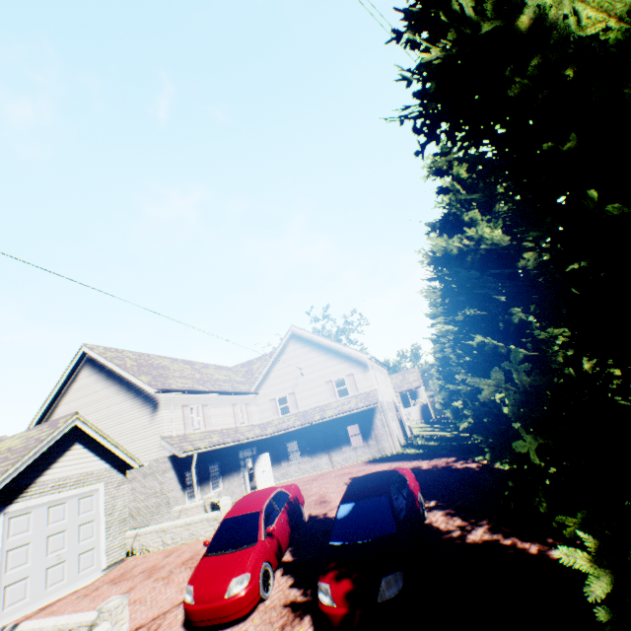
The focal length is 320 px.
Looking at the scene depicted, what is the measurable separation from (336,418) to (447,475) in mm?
12621

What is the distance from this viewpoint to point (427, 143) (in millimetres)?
5363

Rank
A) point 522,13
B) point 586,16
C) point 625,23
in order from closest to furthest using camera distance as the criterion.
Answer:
point 625,23 → point 586,16 → point 522,13

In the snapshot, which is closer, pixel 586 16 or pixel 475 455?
pixel 586 16

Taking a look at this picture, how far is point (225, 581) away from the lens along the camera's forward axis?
7258 millimetres

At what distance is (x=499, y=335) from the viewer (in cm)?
816

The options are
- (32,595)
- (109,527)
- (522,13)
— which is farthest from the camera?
(109,527)

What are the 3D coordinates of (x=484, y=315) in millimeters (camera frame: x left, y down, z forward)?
(-4535, -13, 8461)

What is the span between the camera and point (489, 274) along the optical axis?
8922mm

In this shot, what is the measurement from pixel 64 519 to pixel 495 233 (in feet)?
55.3

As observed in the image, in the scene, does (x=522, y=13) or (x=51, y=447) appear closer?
(x=522, y=13)

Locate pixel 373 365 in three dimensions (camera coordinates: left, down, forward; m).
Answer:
(-4.44, 3.83, 24.27)

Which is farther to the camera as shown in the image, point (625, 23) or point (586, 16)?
point (586, 16)

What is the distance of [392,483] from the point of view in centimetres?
804

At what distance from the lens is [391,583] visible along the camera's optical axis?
18.6 feet

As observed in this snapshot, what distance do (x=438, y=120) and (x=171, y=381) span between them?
19.3 m

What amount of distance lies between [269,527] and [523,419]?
7.94 m

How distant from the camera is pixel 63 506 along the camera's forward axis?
11.5 m

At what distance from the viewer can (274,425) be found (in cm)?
2455

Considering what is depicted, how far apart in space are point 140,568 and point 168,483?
4.79 metres

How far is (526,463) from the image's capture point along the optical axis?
8.10 m

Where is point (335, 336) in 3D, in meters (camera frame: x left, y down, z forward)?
(-3.38, 3.55, 52.78)

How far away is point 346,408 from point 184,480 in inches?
435
